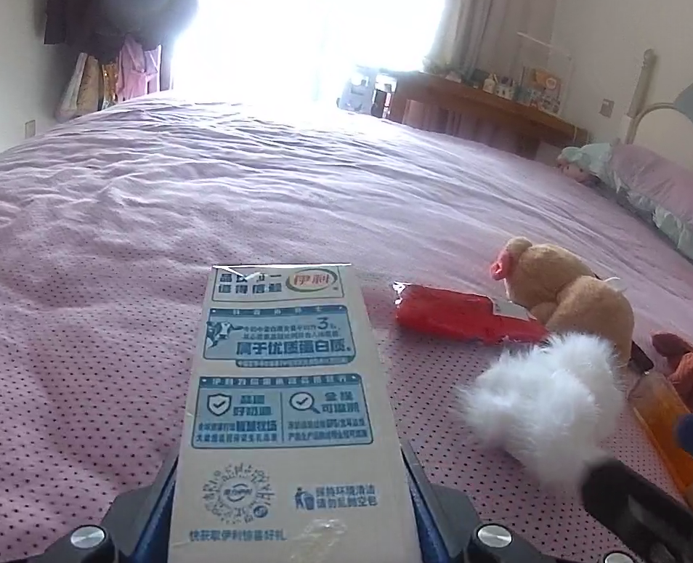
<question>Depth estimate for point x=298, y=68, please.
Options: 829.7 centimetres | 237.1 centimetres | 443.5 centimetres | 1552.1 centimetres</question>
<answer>237.1 centimetres</answer>
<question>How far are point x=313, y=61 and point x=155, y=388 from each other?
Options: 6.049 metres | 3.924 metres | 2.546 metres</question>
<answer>2.546 metres</answer>
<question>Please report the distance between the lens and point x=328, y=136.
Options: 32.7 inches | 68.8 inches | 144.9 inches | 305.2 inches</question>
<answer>32.7 inches</answer>
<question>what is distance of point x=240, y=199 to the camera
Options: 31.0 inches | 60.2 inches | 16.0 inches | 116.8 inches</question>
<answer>16.0 inches</answer>
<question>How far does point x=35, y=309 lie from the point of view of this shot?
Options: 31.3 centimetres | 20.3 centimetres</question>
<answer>20.3 centimetres</answer>
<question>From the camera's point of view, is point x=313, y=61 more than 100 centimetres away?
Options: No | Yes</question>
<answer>Yes</answer>
